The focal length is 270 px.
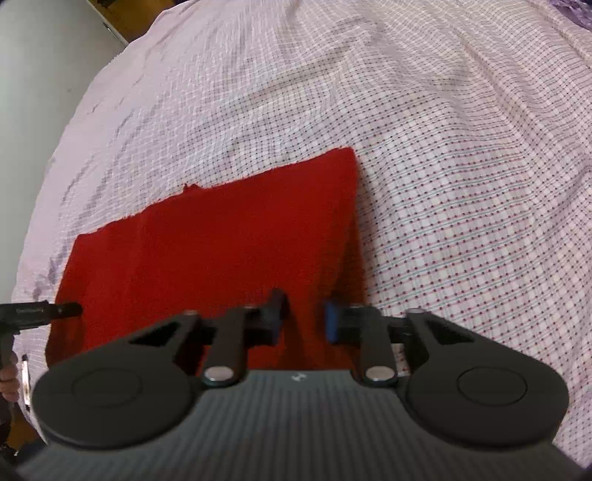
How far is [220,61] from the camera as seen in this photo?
1.245ft

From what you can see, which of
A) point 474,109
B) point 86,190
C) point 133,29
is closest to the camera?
point 474,109

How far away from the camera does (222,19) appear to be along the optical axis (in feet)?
1.674

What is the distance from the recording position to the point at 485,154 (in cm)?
18.0

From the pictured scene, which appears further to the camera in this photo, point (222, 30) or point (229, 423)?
point (222, 30)

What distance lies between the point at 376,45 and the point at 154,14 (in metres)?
3.149

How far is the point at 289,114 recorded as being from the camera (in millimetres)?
276

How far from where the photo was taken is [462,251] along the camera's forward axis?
6.40 inches

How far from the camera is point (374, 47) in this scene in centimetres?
26.6

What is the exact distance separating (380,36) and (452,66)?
0.350ft

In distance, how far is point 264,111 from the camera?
29.1cm

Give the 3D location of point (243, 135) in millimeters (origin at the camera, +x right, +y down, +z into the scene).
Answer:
(-62, -104, 289)

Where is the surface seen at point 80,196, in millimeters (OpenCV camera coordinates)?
(-450, -67, 431)

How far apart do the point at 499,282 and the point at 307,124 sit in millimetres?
220

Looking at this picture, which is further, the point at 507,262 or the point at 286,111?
the point at 286,111

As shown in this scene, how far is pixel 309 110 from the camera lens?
268mm

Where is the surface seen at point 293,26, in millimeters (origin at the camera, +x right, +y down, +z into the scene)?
(-10, -318, 346)

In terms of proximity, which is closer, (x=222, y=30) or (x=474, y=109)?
(x=474, y=109)

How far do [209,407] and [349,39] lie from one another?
379 mm

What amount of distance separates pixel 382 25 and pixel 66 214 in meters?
0.680

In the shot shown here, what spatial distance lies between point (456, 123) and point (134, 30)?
3.580m

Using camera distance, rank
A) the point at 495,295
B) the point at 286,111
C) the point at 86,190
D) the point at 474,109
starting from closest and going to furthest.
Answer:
the point at 495,295 < the point at 474,109 < the point at 286,111 < the point at 86,190

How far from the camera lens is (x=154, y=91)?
0.472m
